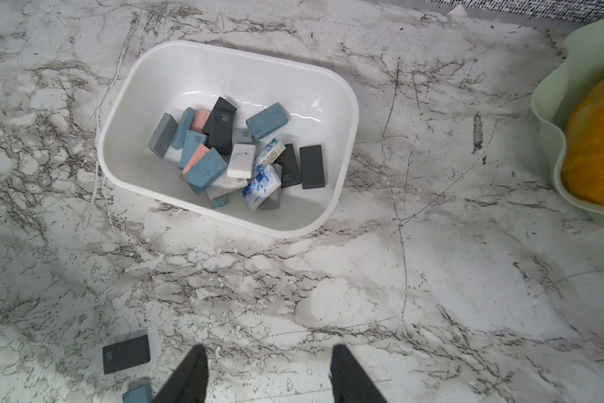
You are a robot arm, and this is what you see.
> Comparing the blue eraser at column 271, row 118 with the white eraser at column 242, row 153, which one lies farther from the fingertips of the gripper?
the blue eraser
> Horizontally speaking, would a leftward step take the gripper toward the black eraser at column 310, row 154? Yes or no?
no
